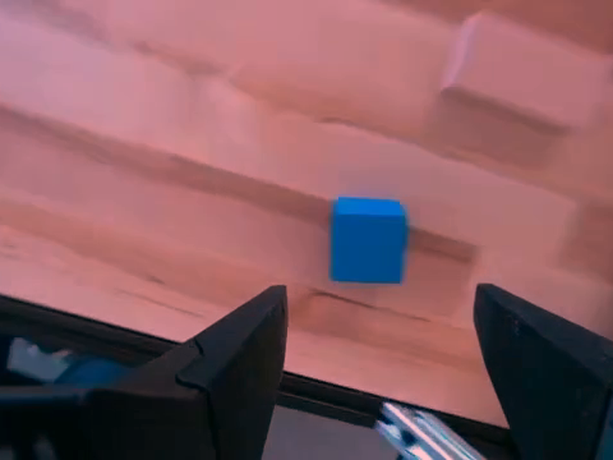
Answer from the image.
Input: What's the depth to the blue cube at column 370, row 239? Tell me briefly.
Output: Its depth is about 0.170m.
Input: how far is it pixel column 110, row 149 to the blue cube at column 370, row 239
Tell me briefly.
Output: It's about 0.127m.
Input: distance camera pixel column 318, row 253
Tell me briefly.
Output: Close to 0.205m.
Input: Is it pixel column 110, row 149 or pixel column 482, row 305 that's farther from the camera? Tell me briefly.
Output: Farther: pixel column 110, row 149
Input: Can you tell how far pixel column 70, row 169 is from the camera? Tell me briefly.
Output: I'd estimate 0.204m.
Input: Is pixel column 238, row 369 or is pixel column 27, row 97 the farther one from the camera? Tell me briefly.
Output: My answer is pixel column 27, row 97.
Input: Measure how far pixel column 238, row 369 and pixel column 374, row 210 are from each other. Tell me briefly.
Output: Around 0.114m.
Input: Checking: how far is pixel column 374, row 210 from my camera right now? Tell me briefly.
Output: Maybe 0.174m.
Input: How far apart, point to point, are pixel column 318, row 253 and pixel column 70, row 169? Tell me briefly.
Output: That's roughly 0.123m.
